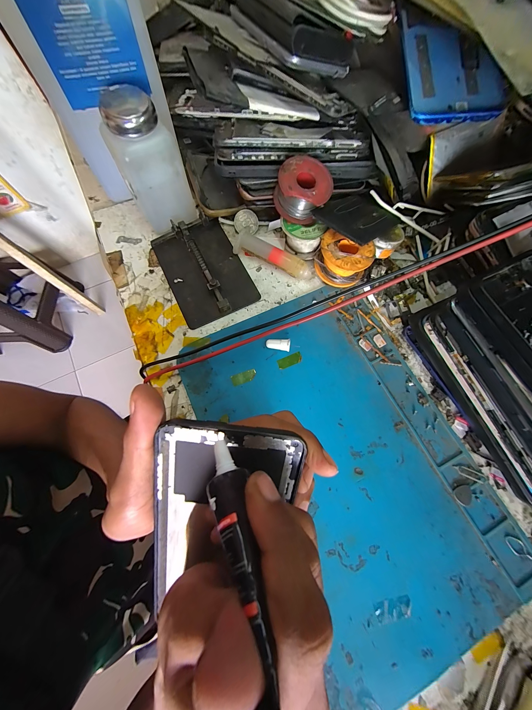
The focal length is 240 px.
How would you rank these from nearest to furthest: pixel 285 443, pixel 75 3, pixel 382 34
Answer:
pixel 285 443 < pixel 75 3 < pixel 382 34

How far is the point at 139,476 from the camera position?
0.12 m

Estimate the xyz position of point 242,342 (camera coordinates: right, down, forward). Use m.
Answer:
(-0.020, -0.010, 0.198)

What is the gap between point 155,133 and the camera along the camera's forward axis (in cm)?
19.6

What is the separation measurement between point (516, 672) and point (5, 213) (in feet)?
5.76

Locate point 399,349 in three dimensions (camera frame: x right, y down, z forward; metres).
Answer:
(0.132, -0.005, 0.238)

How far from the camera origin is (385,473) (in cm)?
20.2

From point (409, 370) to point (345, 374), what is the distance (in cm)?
6.3

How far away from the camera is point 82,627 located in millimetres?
224

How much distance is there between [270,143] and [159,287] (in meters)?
0.18

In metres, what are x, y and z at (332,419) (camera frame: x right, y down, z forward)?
(0.059, 0.058, 0.215)

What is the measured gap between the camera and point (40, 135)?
2.898 feet

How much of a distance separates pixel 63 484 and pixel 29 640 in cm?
12.1

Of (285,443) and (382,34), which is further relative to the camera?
(382,34)

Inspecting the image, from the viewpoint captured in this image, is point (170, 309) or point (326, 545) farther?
point (170, 309)

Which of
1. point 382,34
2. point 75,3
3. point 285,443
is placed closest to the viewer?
point 285,443

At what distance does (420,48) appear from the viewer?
8.24 inches

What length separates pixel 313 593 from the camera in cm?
7.1

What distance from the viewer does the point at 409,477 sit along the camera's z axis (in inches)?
7.94

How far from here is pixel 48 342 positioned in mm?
1106

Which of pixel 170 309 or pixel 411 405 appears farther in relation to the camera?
pixel 170 309

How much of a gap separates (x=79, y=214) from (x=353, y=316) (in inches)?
58.26

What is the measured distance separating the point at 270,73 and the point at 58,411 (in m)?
0.41
